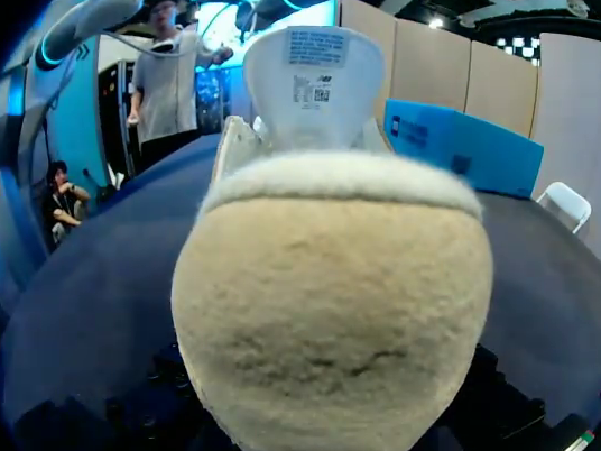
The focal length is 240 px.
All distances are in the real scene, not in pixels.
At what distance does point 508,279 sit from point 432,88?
7.959ft

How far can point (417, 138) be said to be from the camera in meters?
0.440

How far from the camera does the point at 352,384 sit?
40mm

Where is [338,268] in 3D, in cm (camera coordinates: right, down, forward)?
(0.7, 0.8, 4.2)

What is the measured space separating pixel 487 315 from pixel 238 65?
6.583 feet

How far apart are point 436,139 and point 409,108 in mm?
150

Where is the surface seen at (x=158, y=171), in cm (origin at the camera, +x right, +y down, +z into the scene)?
(-33.6, -13.4, 47.7)

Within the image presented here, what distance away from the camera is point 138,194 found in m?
0.357

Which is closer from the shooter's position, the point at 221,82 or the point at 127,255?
the point at 127,255

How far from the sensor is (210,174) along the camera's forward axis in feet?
1.338

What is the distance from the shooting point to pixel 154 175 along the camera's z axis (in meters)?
0.450

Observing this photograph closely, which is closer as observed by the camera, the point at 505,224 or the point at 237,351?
the point at 237,351

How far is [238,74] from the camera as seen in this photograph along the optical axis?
5.867 feet

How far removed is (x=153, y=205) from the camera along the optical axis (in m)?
0.309

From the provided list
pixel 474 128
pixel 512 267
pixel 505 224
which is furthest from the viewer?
pixel 474 128

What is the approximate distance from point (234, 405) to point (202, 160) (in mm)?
546

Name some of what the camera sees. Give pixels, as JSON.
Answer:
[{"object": "raised tongue", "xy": [313, 79]}]

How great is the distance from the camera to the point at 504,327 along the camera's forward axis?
118 mm
